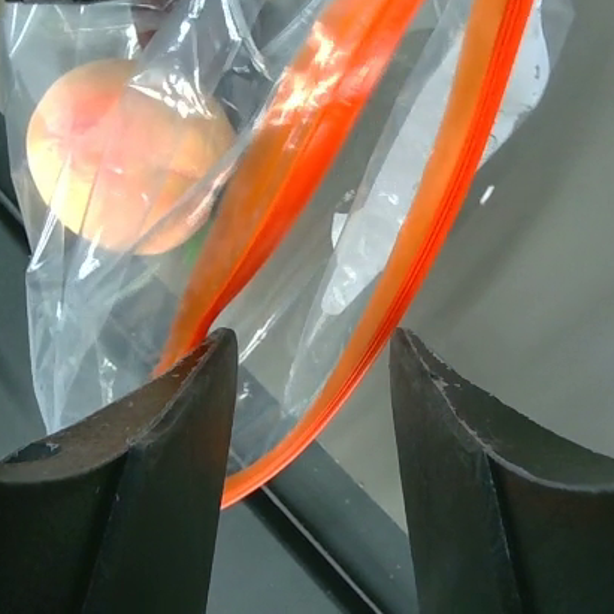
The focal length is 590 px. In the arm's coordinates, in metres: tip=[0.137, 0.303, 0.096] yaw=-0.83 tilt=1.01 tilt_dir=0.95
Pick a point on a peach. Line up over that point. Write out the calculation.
Peach: pixel (115, 151)
Where the gripper would land: (382, 333)
Offset right in the image ≈ -0.080 m
Offset up in the image ≈ 0.062 m
Image right, in the arm's axes = (cos(yaw), sin(yaw)) = (cos(-0.83), sin(-0.83)) = (0.675, -0.738)
Image up, in the arm's axes = (-sin(yaw), cos(yaw)) = (0.738, 0.675)
Move = offset right * image right + offset up * image up = -0.080 * (0.675, -0.738) + 0.062 * (0.738, 0.675) = (-0.008, 0.101) m
Goal = tip + move = (0.137, 0.303) + (-0.008, 0.101) = (0.129, 0.404) m
Distance to move = sqrt((-0.008)^2 + 0.101^2) = 0.101 m
Lined up already (within 0.02 m)? 0.101 >= 0.02, so no
